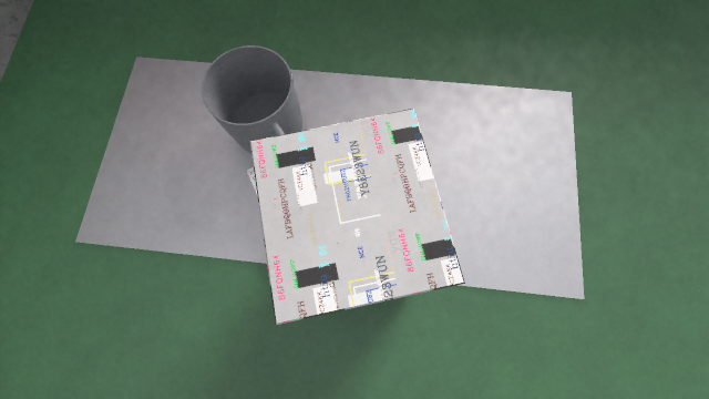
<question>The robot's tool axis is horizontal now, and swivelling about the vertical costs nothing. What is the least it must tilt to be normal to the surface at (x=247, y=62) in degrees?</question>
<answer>1 degree</answer>
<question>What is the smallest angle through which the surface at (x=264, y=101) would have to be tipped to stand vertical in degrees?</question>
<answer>90 degrees</answer>
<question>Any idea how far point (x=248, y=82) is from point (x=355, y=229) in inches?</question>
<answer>13.4 inches</answer>
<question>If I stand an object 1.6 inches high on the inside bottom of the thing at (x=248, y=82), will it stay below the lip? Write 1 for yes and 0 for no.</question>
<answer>1</answer>
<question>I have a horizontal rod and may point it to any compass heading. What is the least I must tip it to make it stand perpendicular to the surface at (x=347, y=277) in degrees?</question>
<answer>90 degrees</answer>
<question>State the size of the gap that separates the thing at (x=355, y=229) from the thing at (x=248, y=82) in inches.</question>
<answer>2.6 inches</answer>
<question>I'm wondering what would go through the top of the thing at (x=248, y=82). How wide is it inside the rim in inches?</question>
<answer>3.8 inches</answer>
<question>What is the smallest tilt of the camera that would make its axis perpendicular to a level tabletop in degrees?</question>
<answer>16 degrees</answer>
